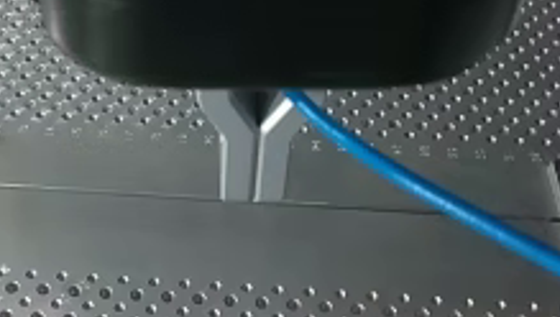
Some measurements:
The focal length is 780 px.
From where this photo was taken, how far away is point x=505, y=218? In inches, please. No need to be exact. Just the number.
Answer: 22
Along the viewing direction, how far away is point x=540, y=279? In inches, please. No need to be exact. Just the number.
Answer: 21
From this vantage point, how far off is point x=502, y=282? In inches, please. No need to be exact. Just the number.
Answer: 21
In this photo, does point x=121, y=241 lie less than 10 inches from the point the shot was taken from?
Answer: No.
Can you measure point x=121, y=236 to point x=538, y=233? In inches, please. No need to be exact. Just the number.
Answer: 11
Straight-line distance, point x=121, y=241 to point x=502, y=282? In inches, please. No need to be exact. Just the number.
Answer: 10
Estimate the distance between the camera and point x=538, y=233. In inches, please. No need to be exact. Just the number.
Answer: 22
More than 9 inches between the camera and point x=121, y=236?
Answer: Yes.
